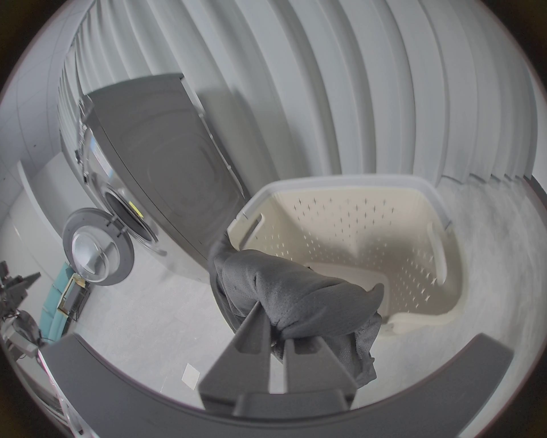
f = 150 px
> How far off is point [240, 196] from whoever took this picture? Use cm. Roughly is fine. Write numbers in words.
Sixty-eight centimetres.
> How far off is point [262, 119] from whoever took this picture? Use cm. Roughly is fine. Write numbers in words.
Fifty-eight centimetres.
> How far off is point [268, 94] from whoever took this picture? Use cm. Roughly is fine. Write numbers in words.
Fifty-three centimetres.
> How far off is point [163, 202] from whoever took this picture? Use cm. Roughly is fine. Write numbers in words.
Thirty-six centimetres.
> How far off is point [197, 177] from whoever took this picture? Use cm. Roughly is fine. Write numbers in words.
Forty-seven centimetres.
